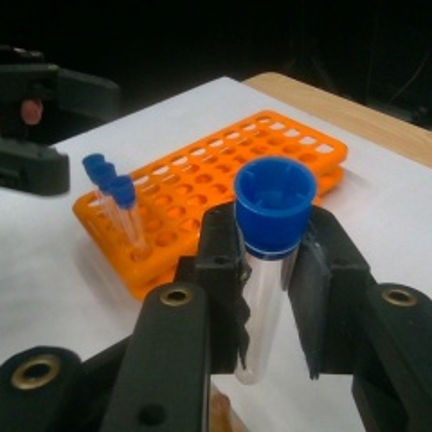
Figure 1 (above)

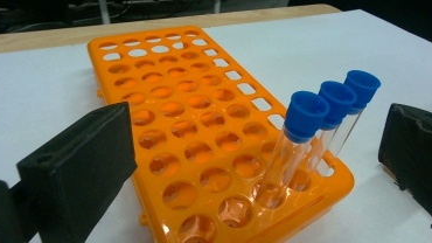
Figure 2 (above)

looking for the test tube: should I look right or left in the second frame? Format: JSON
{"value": "right"}

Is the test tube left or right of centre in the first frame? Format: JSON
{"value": "left"}

